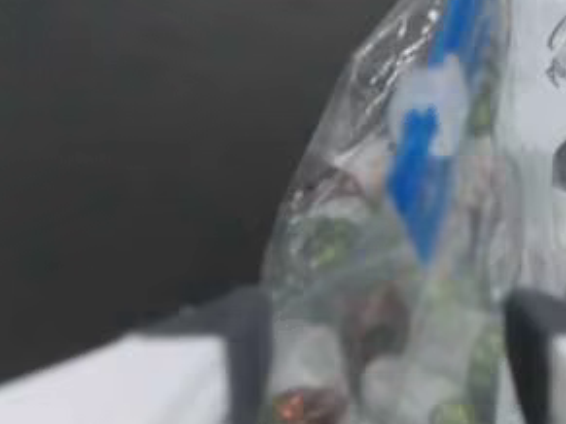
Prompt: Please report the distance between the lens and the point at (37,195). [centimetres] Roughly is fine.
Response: 36 centimetres

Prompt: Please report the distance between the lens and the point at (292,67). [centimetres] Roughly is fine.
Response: 40 centimetres

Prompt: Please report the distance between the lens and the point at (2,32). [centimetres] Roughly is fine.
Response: 41 centimetres

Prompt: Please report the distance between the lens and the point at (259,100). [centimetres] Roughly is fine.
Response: 39 centimetres

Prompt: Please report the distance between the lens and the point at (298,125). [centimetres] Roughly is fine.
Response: 38 centimetres

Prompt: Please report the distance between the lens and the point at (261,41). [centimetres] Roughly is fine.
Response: 41 centimetres

